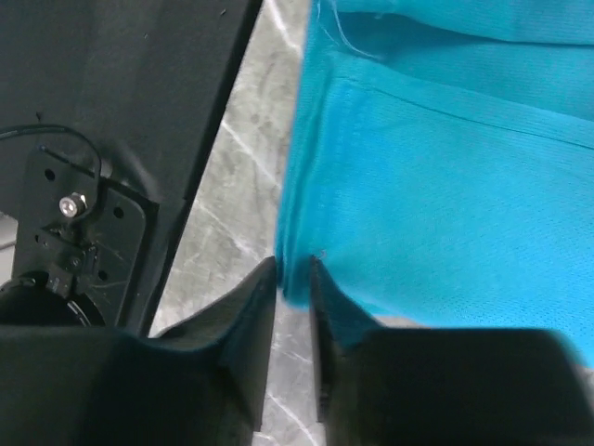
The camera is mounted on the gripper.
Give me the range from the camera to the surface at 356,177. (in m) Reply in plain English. The surface at 356,177 lies at roughly 0.152 m from the camera.
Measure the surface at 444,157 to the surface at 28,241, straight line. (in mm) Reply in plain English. In the real scene, the surface at 444,157 and the surface at 28,241 are separated by 220 mm, point to point.
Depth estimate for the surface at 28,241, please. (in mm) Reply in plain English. The estimated depth of the surface at 28,241 from the camera is 201 mm.
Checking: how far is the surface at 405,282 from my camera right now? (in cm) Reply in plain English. The surface at 405,282 lies at roughly 16.0 cm from the camera.
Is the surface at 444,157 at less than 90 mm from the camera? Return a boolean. false
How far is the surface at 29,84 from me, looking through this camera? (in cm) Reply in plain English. The camera sees the surface at 29,84 at a depth of 17.3 cm.
